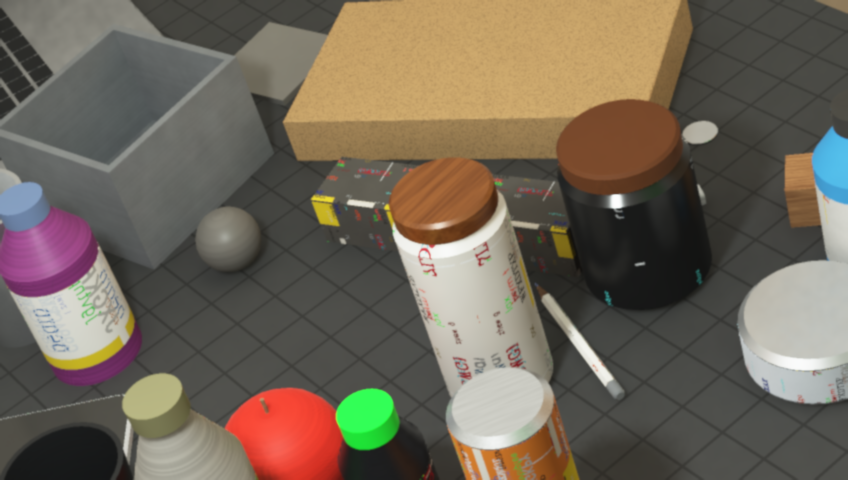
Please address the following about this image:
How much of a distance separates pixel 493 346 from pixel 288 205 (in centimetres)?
28.4

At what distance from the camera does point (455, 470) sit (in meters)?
1.06

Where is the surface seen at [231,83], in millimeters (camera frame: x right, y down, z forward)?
(-130, -106, 1280)

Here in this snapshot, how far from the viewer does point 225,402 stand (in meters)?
1.15

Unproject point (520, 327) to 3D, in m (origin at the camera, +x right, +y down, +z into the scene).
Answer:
(0.054, 0.049, 1.047)

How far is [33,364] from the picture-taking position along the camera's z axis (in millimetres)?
1224

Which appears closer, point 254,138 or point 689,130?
point 689,130

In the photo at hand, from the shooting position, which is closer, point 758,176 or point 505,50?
point 758,176

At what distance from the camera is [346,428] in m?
0.96

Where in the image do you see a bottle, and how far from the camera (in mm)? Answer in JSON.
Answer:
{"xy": [65, 289], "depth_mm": 1146}

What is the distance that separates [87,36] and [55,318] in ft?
1.30

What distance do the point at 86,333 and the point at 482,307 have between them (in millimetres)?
281

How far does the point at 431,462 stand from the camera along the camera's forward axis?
991 mm

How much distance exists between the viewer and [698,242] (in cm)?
110.0

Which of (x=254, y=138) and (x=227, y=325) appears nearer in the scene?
(x=227, y=325)

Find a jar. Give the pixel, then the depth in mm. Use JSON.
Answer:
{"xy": [633, 204], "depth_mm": 1058}

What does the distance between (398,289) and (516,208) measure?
0.09 m

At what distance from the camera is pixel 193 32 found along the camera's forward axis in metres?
1.48

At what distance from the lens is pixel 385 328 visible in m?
1.16
